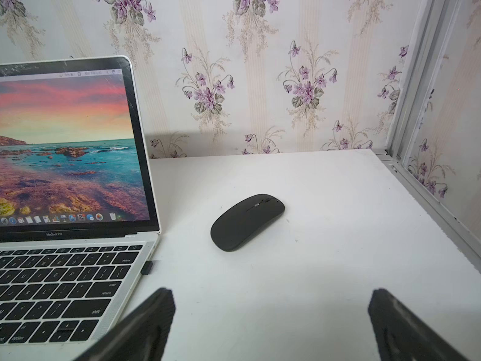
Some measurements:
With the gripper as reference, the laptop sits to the left.
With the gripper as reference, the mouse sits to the left.
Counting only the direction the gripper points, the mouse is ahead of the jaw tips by 17.0 cm.
